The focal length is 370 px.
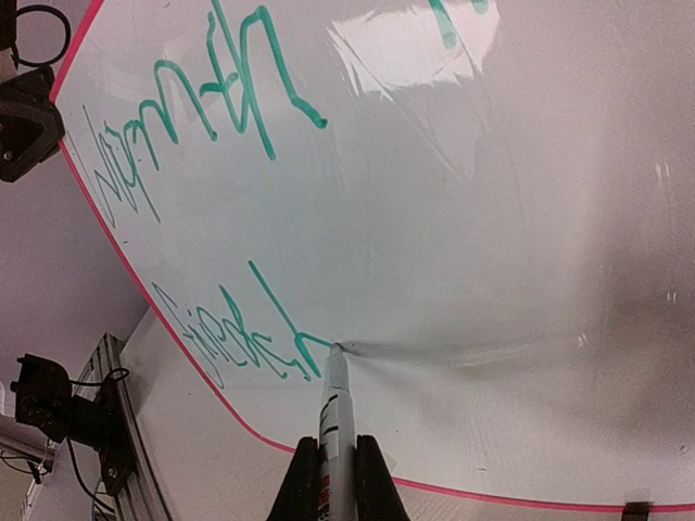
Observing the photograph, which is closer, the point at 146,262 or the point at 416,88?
the point at 416,88

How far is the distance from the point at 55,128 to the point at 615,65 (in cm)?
24.5

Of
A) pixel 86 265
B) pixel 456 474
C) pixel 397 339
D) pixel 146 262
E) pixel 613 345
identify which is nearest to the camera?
pixel 613 345

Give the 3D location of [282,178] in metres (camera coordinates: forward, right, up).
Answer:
(0.108, -0.017, 0.024)

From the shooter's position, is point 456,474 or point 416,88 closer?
point 416,88

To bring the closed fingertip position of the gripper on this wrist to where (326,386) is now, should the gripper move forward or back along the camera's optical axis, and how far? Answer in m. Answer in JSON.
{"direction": "forward", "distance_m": 0.023}

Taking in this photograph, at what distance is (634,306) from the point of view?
0.074 meters

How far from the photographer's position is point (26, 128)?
163 millimetres

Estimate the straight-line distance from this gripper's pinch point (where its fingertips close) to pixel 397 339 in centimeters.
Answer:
4.2

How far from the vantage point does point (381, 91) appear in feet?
0.261

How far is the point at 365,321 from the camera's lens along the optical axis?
0.415 ft

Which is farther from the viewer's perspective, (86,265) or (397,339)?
(86,265)

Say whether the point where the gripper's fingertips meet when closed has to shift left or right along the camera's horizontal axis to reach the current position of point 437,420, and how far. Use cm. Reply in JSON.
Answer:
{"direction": "right", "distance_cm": 3.7}

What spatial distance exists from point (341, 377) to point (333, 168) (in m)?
0.067

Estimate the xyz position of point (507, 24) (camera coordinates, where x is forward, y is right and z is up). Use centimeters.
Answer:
(5.8, 3.2, 4.6)

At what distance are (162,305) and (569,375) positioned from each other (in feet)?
0.705

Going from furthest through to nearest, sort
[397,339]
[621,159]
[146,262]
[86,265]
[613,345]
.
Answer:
1. [86,265]
2. [146,262]
3. [397,339]
4. [613,345]
5. [621,159]

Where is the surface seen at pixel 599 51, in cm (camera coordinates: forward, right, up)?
(5.2, 5.0, 4.0)

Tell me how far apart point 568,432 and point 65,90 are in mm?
272

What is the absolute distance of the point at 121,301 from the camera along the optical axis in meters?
0.562

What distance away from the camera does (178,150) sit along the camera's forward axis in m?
0.125

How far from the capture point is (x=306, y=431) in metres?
0.209

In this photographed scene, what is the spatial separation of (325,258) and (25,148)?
21.5 cm

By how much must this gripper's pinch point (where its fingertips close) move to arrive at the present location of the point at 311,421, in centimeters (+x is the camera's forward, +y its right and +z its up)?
(10.3, -1.9, -4.0)

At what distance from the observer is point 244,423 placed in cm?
26.3

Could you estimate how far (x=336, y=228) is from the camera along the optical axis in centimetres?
10.9

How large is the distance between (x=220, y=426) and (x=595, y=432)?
0.323m
